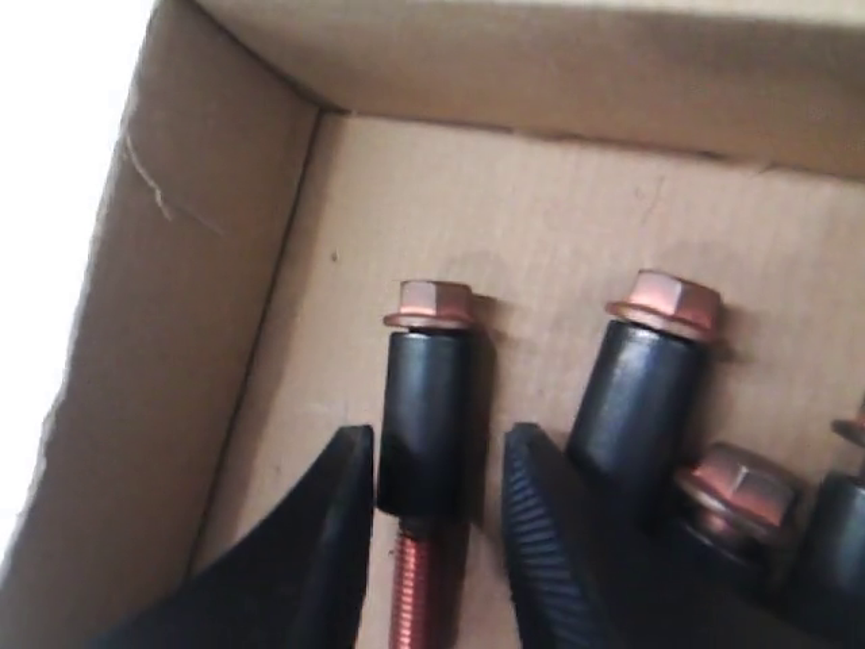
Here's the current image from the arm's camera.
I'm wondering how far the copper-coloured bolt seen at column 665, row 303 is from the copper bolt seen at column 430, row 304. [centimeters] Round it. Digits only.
4
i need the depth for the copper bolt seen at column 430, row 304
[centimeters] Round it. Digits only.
12
